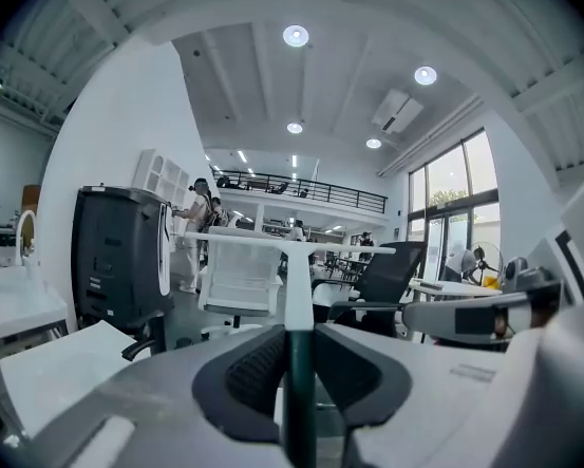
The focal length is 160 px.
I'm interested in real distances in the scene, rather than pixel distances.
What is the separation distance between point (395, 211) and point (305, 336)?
624.7cm

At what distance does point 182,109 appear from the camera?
82.43 inches

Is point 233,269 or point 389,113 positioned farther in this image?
point 389,113

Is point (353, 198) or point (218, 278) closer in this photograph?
point (218, 278)

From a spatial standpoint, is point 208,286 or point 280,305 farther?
point 280,305

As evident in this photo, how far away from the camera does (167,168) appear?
81.79 inches

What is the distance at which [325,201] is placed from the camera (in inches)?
219.81

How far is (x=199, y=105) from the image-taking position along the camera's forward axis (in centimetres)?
441.6

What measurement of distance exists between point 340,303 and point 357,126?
5.96 m

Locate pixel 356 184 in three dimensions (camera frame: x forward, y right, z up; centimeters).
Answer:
(561.5, 240.1, 187.4)

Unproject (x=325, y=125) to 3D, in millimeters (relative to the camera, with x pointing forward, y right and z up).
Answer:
(4929, 1170, 3808)

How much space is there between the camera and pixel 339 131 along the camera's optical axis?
16.439ft

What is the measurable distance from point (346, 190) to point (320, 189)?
38.41 inches

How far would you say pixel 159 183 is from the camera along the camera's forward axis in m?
1.99

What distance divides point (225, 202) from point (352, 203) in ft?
15.45

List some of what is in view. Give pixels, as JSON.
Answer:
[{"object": "long white blade", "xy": [290, 242]}, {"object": "dark green handle", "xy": [299, 412]}]

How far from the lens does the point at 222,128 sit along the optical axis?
5.20 metres

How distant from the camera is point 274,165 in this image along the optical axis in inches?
243.15
